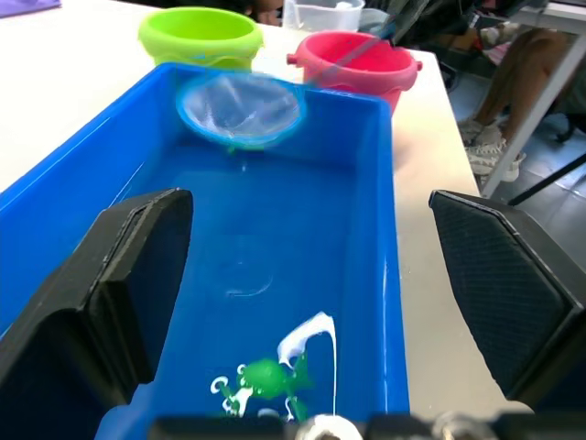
Input: Could you figure out which of the point at column 534, row 330 and the point at column 339, row 330 is farther away?
Output: the point at column 339, row 330
Input: From the camera's point of view, is the point at column 514, row 221 or the point at column 231, row 117 farther away?
Output: the point at column 231, row 117
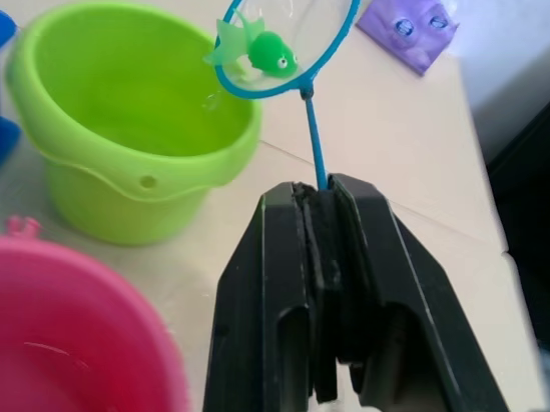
Input: Could you figure out which of the green fish seen at column 261, row 51 and the green bucket seen at column 131, row 122 is farther away?
Output: the green bucket
Input: From the camera's point of view, is the point at column 74, row 359 or the point at column 325, row 222 farther away?
Output: the point at column 74, row 359
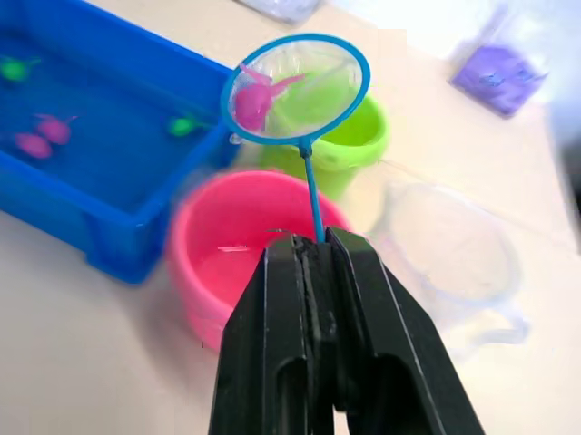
Input: Could you figure out which of the point at column 513, row 21 and the point at column 166, row 336 is farther away?
Output: the point at column 513, row 21
Input: From the camera's point of view, is the point at column 142, row 317 or the point at column 163, row 144 farther away?
Output: the point at column 163, row 144
